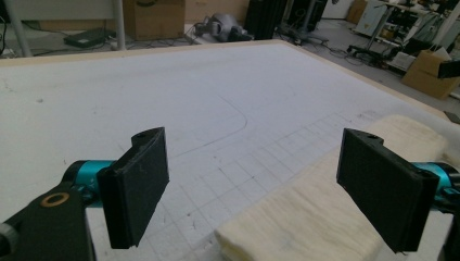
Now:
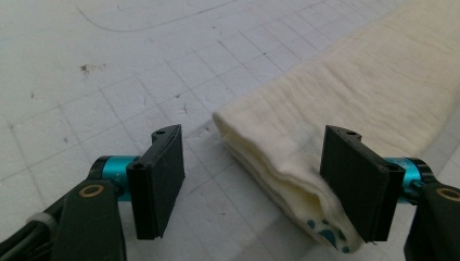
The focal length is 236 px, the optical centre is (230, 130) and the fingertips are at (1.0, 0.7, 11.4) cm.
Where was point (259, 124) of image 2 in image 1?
[246, 233]
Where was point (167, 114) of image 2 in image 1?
[181, 230]
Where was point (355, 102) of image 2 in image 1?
[318, 214]
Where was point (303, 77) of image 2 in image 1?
[277, 199]
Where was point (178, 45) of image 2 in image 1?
[189, 172]
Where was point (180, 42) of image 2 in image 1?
[191, 170]
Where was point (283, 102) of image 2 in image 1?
[264, 217]
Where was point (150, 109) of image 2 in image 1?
[168, 226]
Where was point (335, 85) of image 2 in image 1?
[302, 203]
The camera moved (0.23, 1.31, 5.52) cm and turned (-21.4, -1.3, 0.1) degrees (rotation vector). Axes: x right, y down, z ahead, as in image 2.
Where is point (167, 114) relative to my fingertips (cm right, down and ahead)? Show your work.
In image 1: (181, 230)
Lens distortion: small
Without the rotation = (181, 230) rotated by (21.4, 1.3, -0.1) degrees = (190, 136)
Shift in x = 190 − 167 = 23 px
Pixels from centre = 190 − 230 = -40 px
Depth = (focal length × move right − pixels from centre × move ahead) ÷ shift = (236 × 0.23 − (-40) × 5.52) ÷ 23 = (54.28 − (-220.8)) ÷ 23 = 275.08 ÷ 23 = 12.0 cm
Right of the camera = (x − centre x) × depth ÷ focal length = (167 − 230) × 12.0 ÷ 236 = -3.2 cm
Down from the camera = (y − centre y) × depth ÷ focal length = (114 − 130) × 12.0 ÷ 236 = -0.8 cm
Offset = (right, down, depth) − fingertips = (-3.2, -0.8, 12.0) − (1.0, 0.7, 11.4) = (-4.2, -1.5, 0.6) cm
Between the fingers? maybe
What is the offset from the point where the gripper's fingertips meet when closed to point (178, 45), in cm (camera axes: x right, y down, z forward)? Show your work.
In image 1: (189, 172)
Lens distortion: small
Without the rotation = (189, 172) rotated by (21.4, 1.3, -0.1) degrees = (194, 83)
Shift in y = 83 − 45 = 38 px
Pixels from centre = 83 − 130 = -47 px
Depth = (focal length × move down − pixels from centre × move ahead) ÷ shift = (236 × 1.31 − (-47) × 5.52) ÷ 38 = (309.16 − (-259.44)) ÷ 38 = 568.6 ÷ 38 = 15.0 cm
Right of the camera = (x − centre x) × depth ÷ focal length = (178 − 230) × 15.0 ÷ 236 = -3.3 cm
Down from the camera = (y − centre y) × depth ÷ focal length = (45 − 130) × 15.0 ÷ 236 = -5.4 cm
Offset = (right, down, depth) − fingertips = (-3.3, -5.4, 15.0) − (1.0, 0.7, 11.4) = (-4.3, -6.1, 3.6) cm
Between the fingers? no
